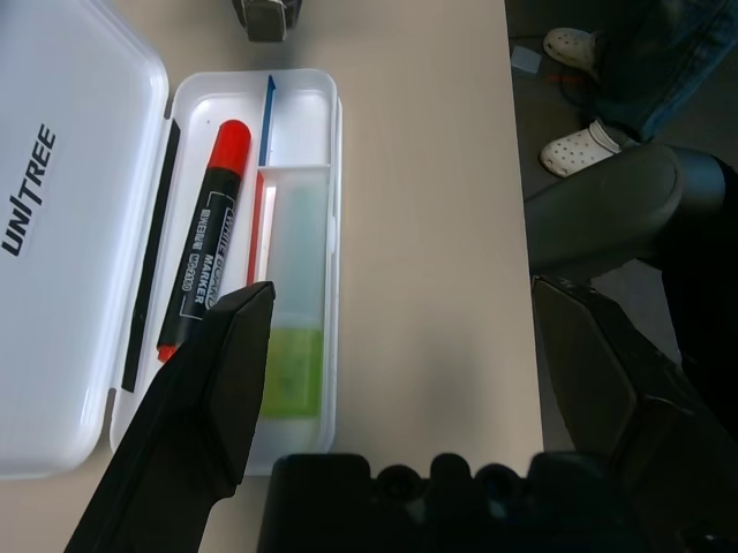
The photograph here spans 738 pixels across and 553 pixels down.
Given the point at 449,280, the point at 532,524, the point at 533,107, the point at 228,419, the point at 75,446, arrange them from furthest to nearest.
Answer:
the point at 533,107 > the point at 449,280 > the point at 75,446 > the point at 228,419 > the point at 532,524

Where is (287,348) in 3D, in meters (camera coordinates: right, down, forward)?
(-0.034, 0.031, 0.191)

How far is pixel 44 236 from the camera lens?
6.78 inches

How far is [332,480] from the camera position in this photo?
2.50 inches

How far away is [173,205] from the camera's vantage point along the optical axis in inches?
8.83

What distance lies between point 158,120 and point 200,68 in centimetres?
5.2

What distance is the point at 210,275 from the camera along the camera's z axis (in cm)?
20.2

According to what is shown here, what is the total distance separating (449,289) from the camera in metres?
0.210

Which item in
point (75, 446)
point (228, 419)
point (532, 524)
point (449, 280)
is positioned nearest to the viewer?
point (532, 524)

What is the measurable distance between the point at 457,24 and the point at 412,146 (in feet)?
0.311

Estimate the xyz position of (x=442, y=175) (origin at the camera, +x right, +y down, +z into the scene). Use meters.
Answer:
(0.038, -0.051, 0.234)

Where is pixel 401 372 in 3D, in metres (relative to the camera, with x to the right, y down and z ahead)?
(0.014, 0.042, 0.197)

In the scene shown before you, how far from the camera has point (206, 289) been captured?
0.655ft

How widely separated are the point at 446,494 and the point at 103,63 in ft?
0.769

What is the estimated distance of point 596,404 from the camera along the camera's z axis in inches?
3.51

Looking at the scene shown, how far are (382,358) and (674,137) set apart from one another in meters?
1.228

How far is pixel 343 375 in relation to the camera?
197 mm

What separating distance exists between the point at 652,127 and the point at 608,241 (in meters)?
0.783

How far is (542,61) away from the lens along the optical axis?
1.208 meters

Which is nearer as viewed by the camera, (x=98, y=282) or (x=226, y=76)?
(x=98, y=282)

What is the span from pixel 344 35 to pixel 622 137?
956 millimetres

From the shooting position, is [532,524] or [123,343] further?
[123,343]
